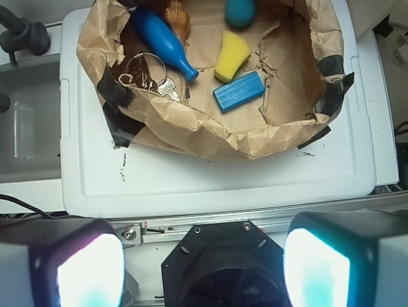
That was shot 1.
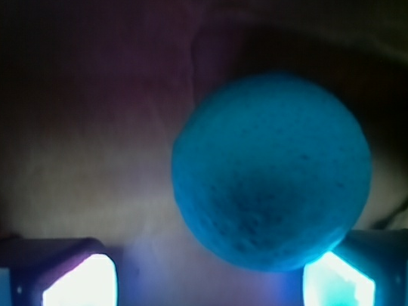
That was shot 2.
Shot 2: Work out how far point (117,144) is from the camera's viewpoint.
9.0 centimetres
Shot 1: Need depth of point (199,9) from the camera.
32.2 centimetres
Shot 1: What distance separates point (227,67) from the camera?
30.4 centimetres
